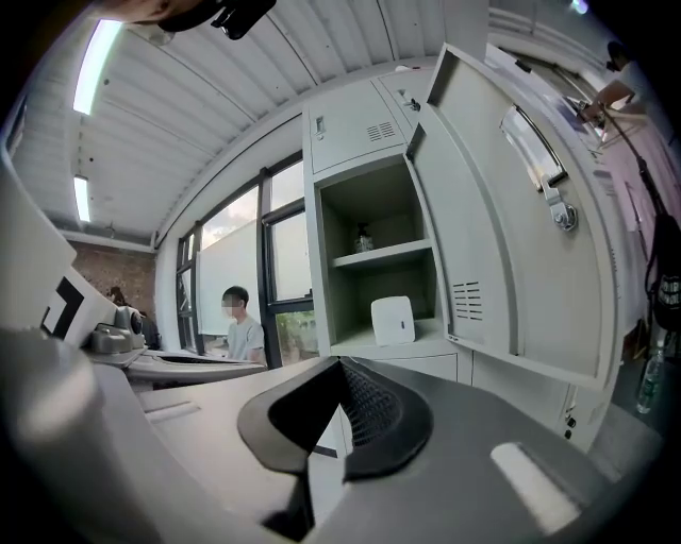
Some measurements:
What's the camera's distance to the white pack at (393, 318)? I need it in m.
Around 0.295 metres.
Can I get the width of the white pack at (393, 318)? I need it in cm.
roughly 8.0 centimetres
